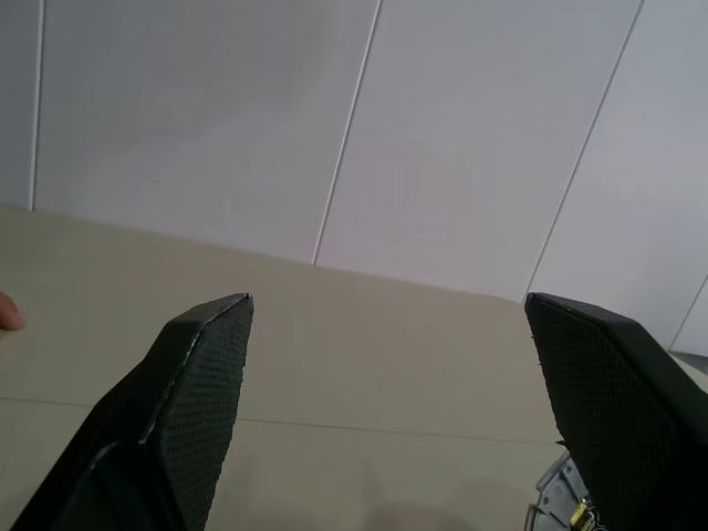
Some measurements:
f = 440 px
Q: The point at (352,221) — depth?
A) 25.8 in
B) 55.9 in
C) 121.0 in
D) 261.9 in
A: A
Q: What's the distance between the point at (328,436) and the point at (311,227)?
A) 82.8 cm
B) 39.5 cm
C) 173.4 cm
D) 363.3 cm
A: B
